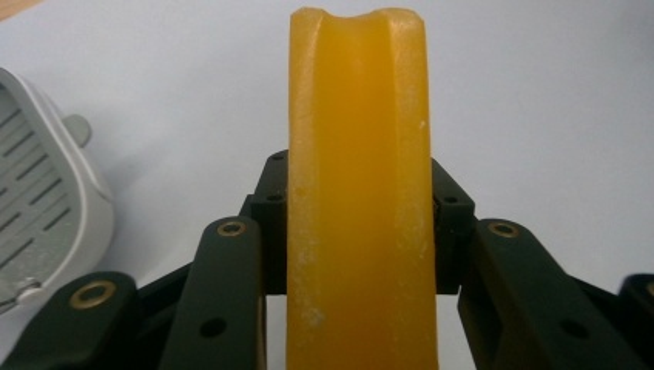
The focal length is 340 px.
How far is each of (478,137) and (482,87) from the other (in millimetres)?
43

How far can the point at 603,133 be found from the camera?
242mm

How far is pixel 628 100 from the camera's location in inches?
9.93

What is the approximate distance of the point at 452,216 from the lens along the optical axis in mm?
80

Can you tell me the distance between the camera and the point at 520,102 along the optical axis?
246mm

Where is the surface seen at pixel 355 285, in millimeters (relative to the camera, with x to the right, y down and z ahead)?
(6, 20, 67)

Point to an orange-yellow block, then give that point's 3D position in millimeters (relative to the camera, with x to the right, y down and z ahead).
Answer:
[358,191], at (7, 1, 70)

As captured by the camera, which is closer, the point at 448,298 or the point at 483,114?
the point at 448,298

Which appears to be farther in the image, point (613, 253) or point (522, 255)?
point (613, 253)

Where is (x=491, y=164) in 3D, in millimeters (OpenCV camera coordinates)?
(113, -15, 229)

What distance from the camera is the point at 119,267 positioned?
192 millimetres

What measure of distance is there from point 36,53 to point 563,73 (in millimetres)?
388

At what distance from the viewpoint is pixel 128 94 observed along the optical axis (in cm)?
22.8

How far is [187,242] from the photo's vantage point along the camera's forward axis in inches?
7.86

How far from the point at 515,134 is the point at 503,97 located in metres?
0.030

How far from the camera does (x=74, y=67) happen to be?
0.233m

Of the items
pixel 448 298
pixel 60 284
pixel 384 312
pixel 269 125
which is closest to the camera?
pixel 384 312

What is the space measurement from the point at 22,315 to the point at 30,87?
122 millimetres
